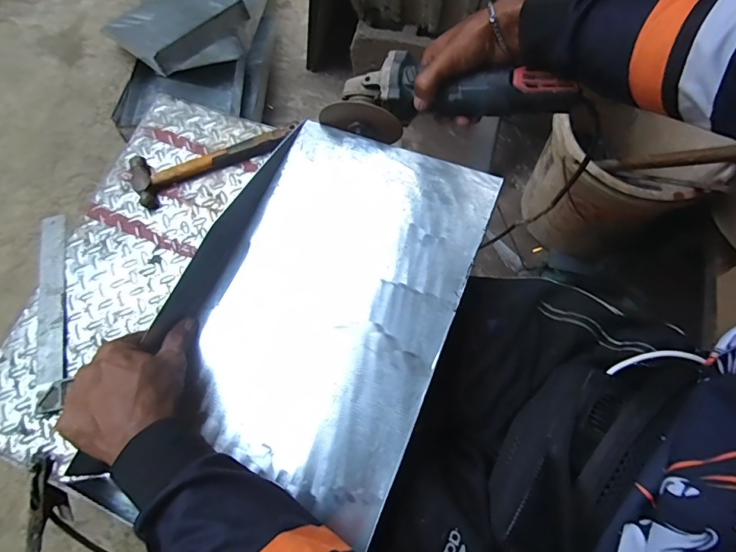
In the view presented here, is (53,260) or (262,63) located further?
(262,63)

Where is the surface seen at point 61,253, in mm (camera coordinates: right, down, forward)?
(-535, -40, 751)

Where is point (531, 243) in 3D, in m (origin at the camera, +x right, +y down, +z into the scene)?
(0.384, -0.077, 1.010)

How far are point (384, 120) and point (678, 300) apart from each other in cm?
80.7

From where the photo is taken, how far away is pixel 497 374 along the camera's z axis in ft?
1.360

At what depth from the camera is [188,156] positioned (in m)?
0.798

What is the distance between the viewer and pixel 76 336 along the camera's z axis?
704 mm

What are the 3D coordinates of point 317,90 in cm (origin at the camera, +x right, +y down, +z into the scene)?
(-14.2, -51.8, 120.0)

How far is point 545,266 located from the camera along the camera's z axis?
985mm

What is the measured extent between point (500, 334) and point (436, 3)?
2.577ft

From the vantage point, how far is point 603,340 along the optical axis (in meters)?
0.431

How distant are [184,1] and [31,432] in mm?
1118

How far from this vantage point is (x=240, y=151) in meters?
0.769

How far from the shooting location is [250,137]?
79.9cm

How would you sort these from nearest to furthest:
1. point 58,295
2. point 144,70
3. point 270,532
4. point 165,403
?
1. point 270,532
2. point 165,403
3. point 58,295
4. point 144,70

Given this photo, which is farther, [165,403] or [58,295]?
[58,295]

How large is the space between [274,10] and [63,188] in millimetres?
785

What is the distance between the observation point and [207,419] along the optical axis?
418 mm

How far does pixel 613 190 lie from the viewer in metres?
0.700

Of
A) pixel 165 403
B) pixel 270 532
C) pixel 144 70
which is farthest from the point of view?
pixel 144 70

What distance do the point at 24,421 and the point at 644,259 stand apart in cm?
118.8

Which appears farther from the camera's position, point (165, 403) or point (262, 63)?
point (262, 63)

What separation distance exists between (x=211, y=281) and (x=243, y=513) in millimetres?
242
